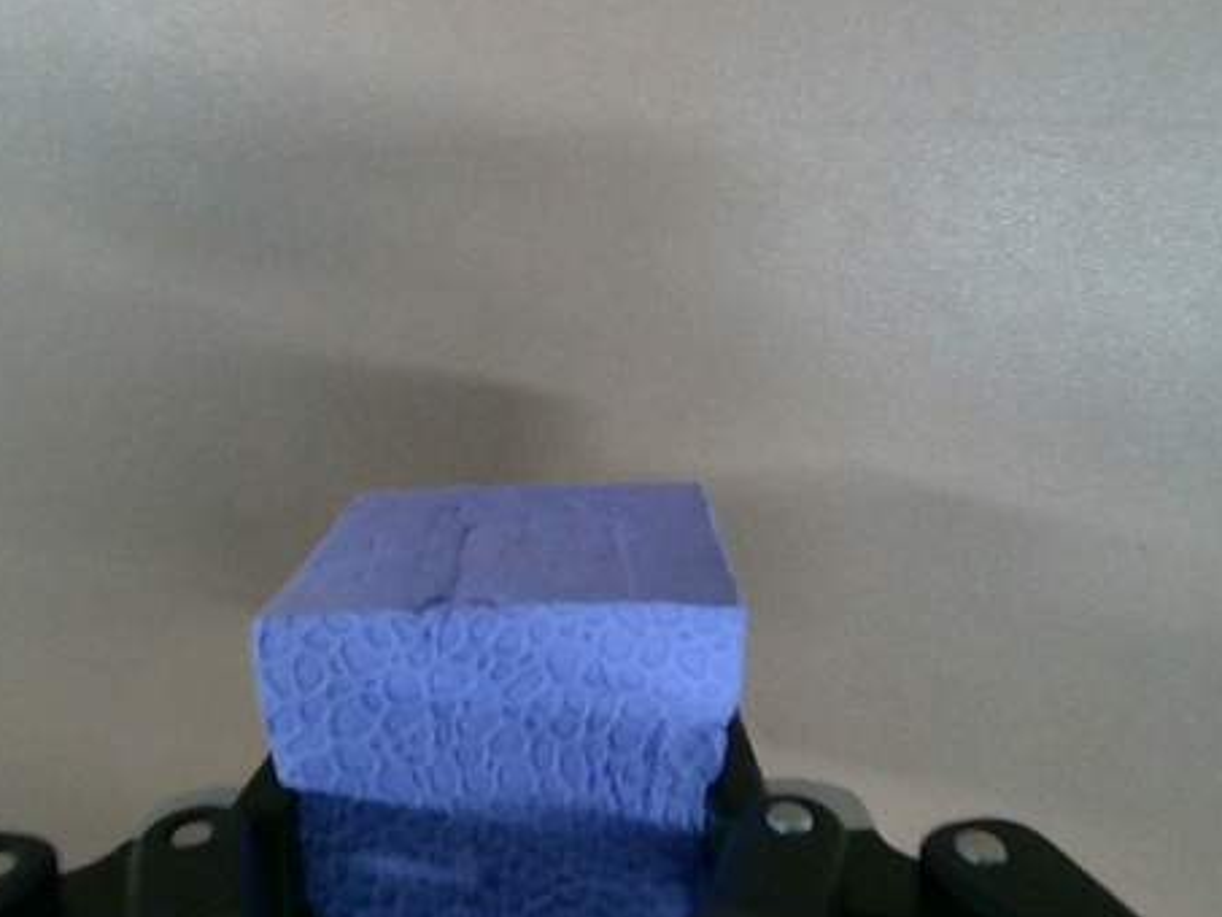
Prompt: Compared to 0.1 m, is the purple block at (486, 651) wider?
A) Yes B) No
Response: B) No

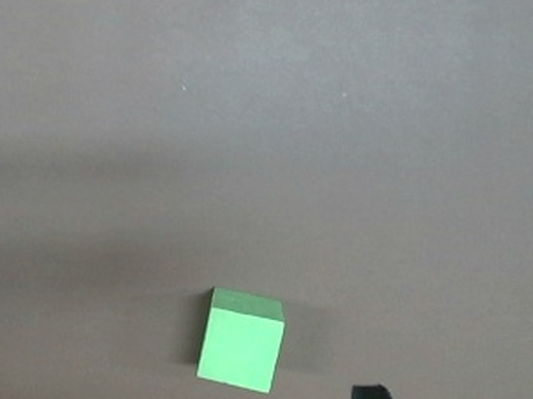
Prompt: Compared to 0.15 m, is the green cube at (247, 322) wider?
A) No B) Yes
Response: A) No

